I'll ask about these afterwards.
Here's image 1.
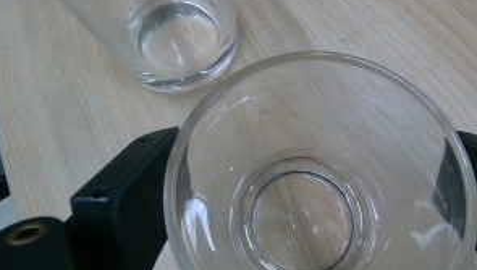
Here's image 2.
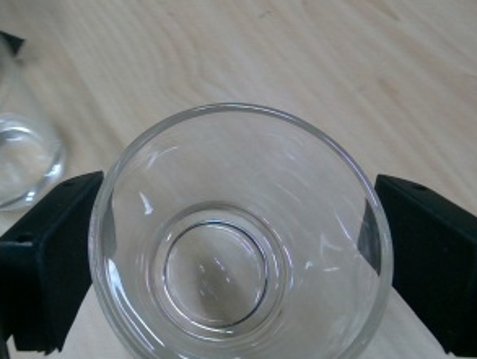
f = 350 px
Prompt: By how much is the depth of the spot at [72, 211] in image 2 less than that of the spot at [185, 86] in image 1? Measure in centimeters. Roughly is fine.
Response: 11 cm

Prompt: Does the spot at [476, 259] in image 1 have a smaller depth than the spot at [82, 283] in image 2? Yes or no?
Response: no

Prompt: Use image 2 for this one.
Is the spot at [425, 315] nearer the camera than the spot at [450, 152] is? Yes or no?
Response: yes

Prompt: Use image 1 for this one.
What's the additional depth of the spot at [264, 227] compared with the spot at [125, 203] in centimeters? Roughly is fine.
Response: roughly 8 cm

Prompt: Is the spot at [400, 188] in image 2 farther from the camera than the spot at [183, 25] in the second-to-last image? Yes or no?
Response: no

